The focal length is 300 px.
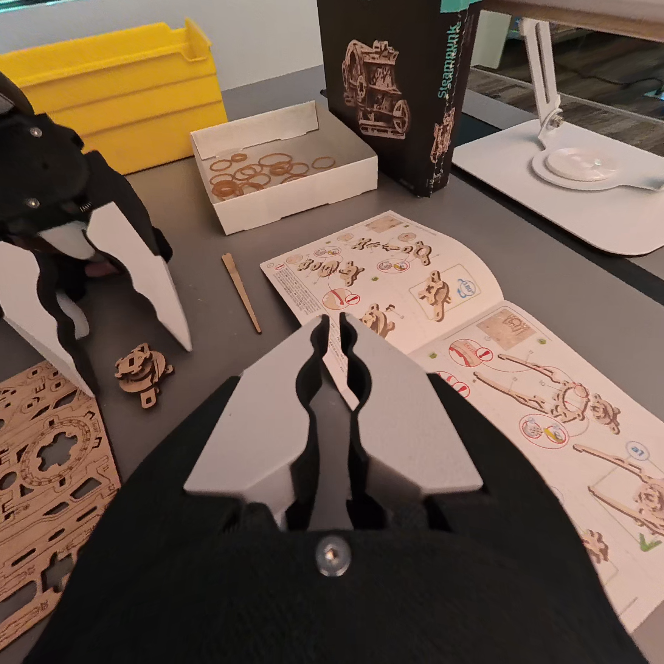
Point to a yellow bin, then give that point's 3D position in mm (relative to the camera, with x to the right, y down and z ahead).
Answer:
(112, 86), at (-238, -265, 348)

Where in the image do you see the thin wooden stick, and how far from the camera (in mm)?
(242, 294), 251 mm

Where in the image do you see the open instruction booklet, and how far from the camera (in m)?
(486, 373), 0.189 m

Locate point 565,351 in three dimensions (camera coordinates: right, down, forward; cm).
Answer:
(15.0, 1.3, 19.2)

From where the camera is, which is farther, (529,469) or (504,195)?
(504,195)

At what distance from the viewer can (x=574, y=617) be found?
4.4 cm

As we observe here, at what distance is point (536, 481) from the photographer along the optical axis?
0.06 m

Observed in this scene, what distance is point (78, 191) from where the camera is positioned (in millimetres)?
190

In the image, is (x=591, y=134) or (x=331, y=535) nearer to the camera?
(x=331, y=535)

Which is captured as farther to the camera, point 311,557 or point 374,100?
point 374,100

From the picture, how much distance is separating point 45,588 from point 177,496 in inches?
6.44

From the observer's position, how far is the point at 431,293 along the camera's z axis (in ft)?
0.71

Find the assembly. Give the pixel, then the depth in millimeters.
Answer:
(142,371), 192 millimeters

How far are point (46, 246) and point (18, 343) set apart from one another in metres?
0.10

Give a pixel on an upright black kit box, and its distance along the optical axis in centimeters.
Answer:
[399, 78], 26.8 centimeters

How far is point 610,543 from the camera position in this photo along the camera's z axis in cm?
13.2

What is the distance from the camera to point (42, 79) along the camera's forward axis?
0.32 meters

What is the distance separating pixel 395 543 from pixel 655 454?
7.48 inches

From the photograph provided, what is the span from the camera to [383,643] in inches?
1.55

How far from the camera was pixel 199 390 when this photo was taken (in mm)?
206

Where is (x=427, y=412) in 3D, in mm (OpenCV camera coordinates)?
(26, 22, 81)

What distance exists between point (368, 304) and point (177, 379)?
0.470 ft
